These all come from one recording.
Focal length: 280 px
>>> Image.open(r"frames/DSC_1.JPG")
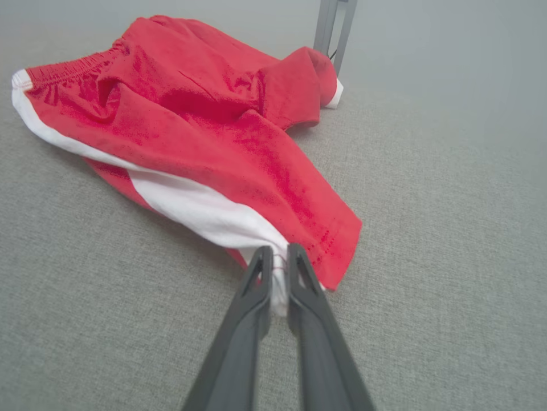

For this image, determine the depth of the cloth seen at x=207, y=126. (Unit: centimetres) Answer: 23.7 centimeters.
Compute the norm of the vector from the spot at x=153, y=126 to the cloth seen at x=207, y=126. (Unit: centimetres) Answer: 5.1 centimeters.
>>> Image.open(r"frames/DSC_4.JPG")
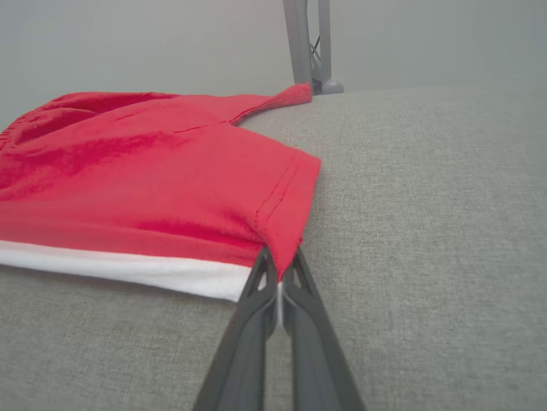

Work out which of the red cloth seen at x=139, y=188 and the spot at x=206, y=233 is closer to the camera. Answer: The spot at x=206, y=233.
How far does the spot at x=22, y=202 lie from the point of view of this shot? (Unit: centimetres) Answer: 21.1 centimeters.
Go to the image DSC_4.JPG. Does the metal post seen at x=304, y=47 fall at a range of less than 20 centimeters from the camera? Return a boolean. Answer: False
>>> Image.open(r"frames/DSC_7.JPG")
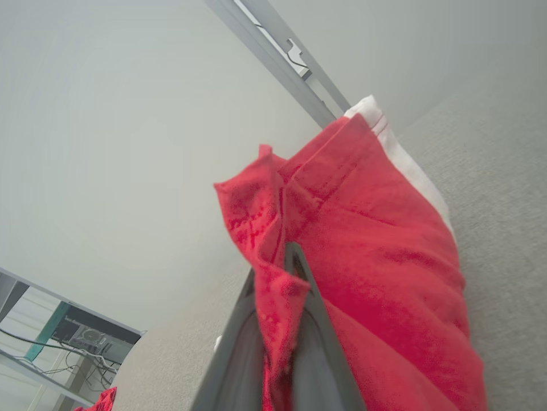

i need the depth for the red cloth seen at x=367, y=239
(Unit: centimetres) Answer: 12.2 centimeters.
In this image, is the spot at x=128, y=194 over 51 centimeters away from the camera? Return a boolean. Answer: True
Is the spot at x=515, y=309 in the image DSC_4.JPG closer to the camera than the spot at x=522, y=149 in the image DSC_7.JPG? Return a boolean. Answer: True
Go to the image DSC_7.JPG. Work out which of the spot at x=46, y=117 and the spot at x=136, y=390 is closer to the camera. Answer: The spot at x=136, y=390.
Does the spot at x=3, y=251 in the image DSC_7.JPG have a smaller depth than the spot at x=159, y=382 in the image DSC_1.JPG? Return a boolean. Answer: False
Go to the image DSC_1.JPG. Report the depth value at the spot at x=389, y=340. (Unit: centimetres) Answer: 15.2 centimeters.
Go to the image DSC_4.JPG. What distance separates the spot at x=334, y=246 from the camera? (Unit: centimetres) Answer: 14.7 centimeters.
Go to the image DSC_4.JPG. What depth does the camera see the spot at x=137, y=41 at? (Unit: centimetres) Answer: 51.2 centimeters.
